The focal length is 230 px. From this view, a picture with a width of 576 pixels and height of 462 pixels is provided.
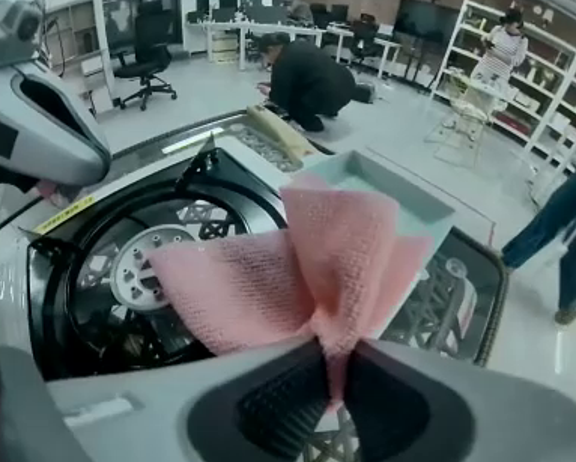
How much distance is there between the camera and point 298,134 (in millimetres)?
342

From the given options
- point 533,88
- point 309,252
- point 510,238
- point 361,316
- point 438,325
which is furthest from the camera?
point 533,88

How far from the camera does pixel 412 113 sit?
248.7 centimetres

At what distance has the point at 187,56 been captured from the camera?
383.0 cm

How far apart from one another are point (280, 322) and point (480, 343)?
0.741ft

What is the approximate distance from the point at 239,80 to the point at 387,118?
2080 mm

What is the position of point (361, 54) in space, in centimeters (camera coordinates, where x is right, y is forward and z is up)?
(128.0, 358.0, 349.0)

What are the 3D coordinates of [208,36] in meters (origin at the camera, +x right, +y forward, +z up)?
(-1.620, 3.354, 3.422)

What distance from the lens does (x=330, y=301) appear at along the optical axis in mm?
103

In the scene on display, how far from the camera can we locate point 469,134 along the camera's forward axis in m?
2.130

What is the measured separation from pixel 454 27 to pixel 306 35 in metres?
2.608

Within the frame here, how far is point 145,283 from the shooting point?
0.150 m

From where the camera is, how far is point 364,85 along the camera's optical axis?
2.419m

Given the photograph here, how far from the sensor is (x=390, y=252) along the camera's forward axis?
96 millimetres

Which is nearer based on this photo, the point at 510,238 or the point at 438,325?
the point at 438,325

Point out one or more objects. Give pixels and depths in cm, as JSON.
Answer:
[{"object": "cloth", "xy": [294, 265], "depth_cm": 13.3}]

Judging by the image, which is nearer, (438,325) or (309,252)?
(309,252)

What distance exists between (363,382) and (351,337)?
0.020m
